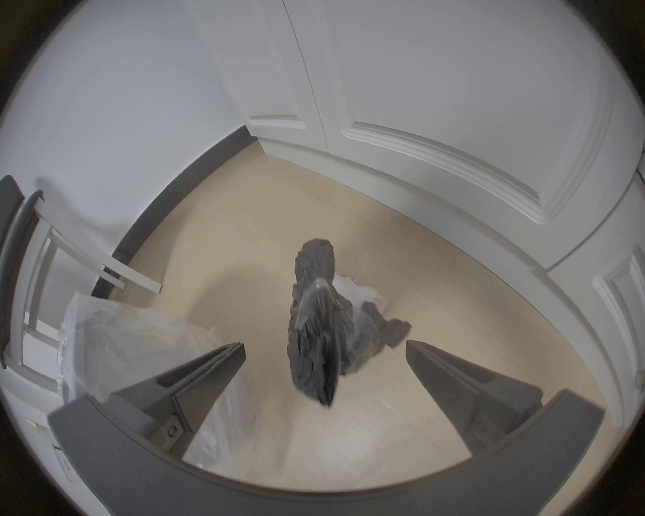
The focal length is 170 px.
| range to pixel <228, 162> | 0.66 m |
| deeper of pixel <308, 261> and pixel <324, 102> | Pixel <324, 102> |
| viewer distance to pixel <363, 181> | 0.32 m |
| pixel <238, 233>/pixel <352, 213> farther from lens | Pixel <238, 233> |
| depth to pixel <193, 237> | 0.45 m |
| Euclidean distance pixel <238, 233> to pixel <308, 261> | 0.35 m |
